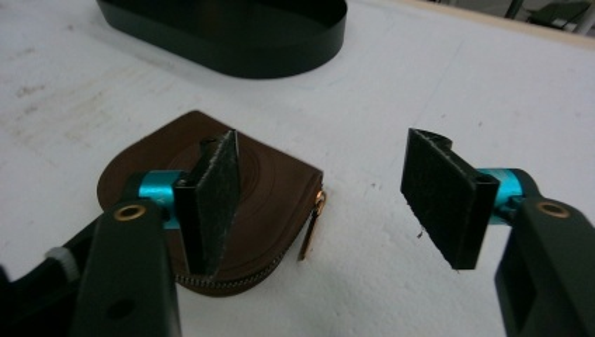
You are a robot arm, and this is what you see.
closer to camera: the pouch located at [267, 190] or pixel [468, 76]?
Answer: The pouch located at [267, 190] is closer.
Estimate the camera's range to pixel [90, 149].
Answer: 21.1 cm or so.
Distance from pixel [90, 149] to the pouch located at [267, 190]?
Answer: Around 14.3 cm, point to point.
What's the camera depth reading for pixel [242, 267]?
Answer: It's about 13.1 cm away.
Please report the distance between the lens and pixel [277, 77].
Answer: I'd estimate 26.0 cm.
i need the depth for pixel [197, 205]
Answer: About 7.5 cm from the camera.
